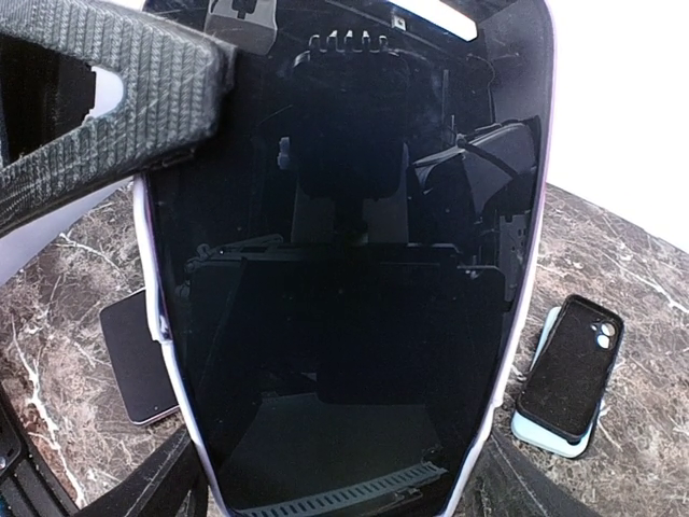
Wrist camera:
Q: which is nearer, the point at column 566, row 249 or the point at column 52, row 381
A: The point at column 52, row 381 is closest.
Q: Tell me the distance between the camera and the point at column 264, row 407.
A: Somewhere near 8.5 cm.
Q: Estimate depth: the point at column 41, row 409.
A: Maybe 27.5 cm.
